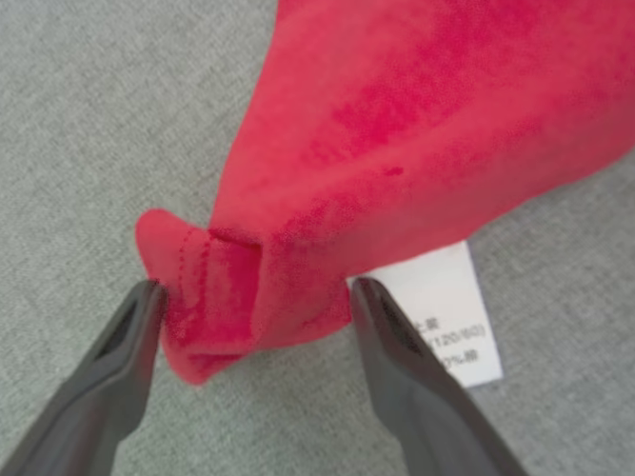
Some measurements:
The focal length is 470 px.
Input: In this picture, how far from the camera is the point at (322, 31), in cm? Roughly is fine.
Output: 12 centimetres or so.
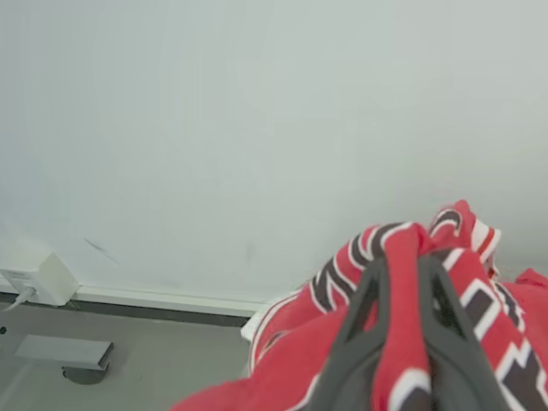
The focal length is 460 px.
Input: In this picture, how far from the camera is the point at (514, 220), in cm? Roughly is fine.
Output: 48 centimetres or so.
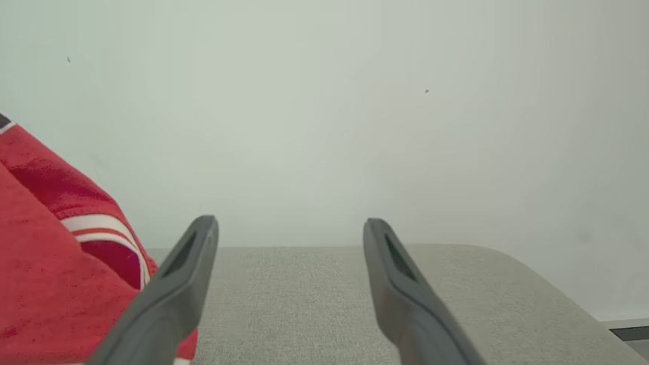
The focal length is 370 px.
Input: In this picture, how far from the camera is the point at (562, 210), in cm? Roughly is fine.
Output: 73 centimetres or so.
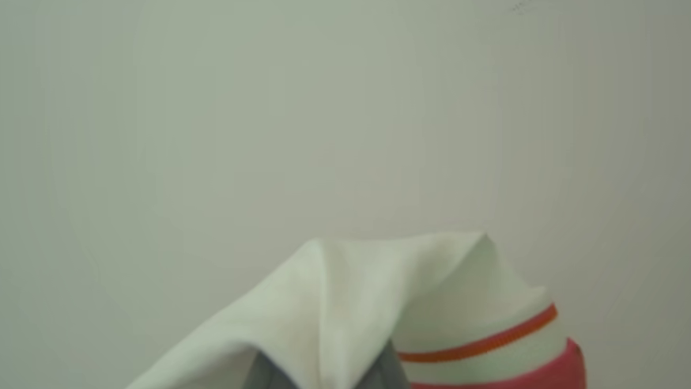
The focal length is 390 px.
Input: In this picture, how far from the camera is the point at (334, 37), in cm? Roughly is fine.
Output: 31 centimetres or so.
